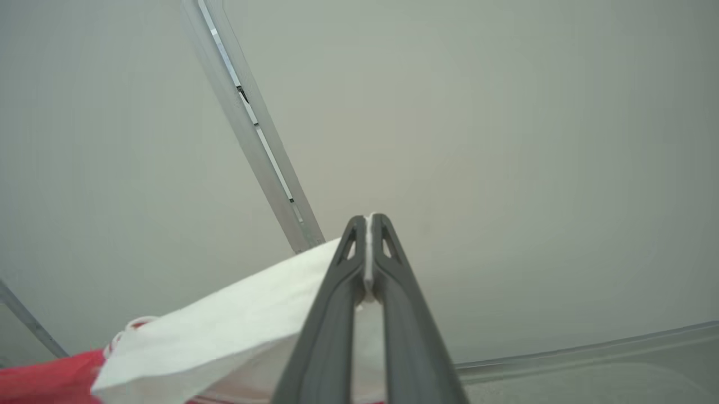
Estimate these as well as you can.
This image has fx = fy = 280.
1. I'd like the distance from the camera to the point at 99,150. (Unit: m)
0.522 m
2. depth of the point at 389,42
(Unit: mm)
397 mm
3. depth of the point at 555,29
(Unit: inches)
13.8 in
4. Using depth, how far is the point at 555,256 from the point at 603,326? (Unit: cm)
18.6 cm
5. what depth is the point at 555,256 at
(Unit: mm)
480 mm
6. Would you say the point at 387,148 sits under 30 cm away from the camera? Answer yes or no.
no
